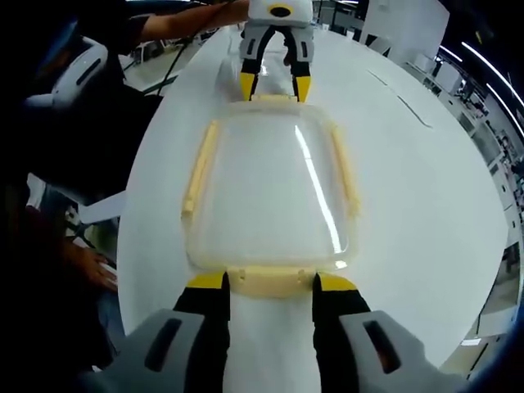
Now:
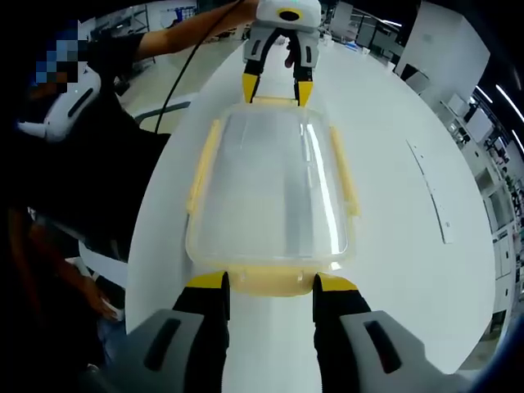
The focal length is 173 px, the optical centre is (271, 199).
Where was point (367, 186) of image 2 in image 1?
[338, 82]
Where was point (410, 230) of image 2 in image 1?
[387, 108]
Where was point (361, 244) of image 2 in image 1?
[347, 105]
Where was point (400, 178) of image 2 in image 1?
[367, 84]
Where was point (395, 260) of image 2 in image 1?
[383, 120]
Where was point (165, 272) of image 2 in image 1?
[178, 137]
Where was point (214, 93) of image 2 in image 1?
[203, 58]
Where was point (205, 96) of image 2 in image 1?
[195, 60]
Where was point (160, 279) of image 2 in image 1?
[171, 145]
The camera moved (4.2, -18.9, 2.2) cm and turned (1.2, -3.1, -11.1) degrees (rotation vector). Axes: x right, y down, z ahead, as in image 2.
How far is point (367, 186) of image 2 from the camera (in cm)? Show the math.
In image 1: (338, 82)
Lens distortion: too large to triangulate
Estimated depth: about 26.4 cm
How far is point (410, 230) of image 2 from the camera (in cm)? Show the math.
In image 1: (387, 108)
Lens distortion: too large to triangulate
Estimated depth: about 23.1 cm
